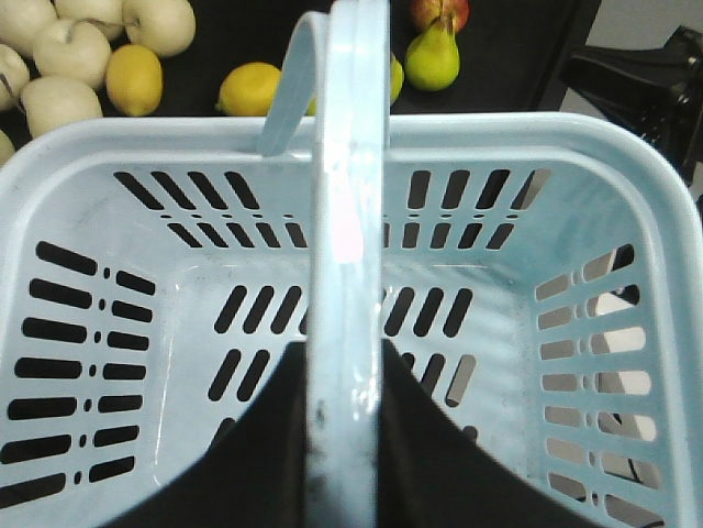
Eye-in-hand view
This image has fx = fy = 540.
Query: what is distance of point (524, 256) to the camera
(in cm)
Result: 30 cm
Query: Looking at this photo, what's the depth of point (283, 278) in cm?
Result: 34 cm
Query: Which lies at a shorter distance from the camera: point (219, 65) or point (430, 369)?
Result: point (430, 369)
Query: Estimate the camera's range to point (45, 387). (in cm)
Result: 24 cm
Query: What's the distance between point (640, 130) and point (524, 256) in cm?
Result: 15 cm
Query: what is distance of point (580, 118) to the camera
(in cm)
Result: 21 cm
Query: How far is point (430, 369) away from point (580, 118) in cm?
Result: 17 cm
